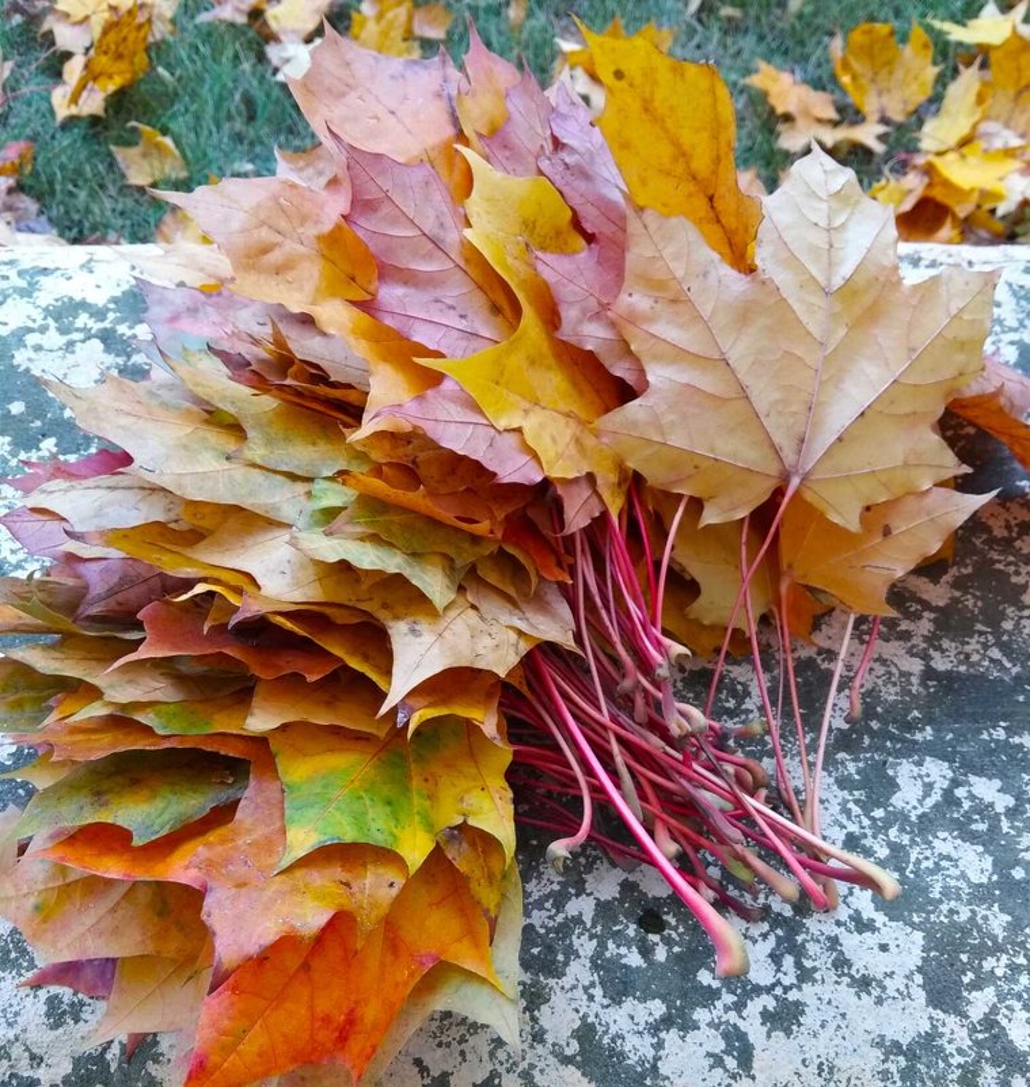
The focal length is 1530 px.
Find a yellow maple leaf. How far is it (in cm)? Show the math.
Pixel: (810, 364)
Edge pixels: (599, 424), (987, 326)
Size in the image = √((987 − 599)² + (424 − 326)²) = 400 px
Actual size ≈ 12.5 cm
Distance from the camera = focal length × actual size / size in the image = 1530 × 12.5 / 400 = 47.8 cm
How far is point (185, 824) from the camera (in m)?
0.442
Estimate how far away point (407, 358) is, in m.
0.478
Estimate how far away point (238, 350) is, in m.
0.495
